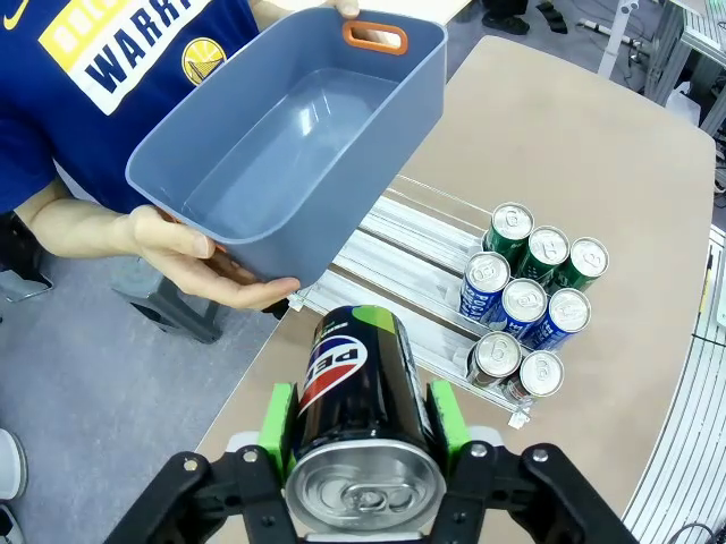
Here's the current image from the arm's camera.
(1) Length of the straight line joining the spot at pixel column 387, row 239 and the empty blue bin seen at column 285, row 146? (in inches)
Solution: 10.0 inches
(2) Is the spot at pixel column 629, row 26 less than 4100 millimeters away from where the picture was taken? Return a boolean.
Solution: true
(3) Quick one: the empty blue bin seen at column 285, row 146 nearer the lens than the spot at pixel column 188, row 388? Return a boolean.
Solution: true
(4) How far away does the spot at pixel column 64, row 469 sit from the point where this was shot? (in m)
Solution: 1.377 meters
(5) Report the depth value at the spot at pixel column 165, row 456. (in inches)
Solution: 54.9 inches
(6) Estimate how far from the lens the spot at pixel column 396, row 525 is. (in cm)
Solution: 10.8 centimeters
